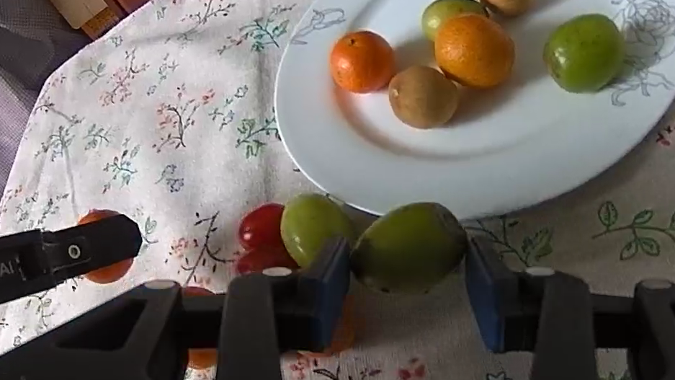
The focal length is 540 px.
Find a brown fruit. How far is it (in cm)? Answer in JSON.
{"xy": [421, 97], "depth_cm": 21.2}
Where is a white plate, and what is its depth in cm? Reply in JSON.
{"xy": [521, 143], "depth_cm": 20.2}
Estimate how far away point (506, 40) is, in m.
0.21
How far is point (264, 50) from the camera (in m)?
0.32
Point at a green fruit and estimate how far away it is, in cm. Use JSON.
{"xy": [586, 49], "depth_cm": 18.9}
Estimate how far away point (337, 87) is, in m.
0.26
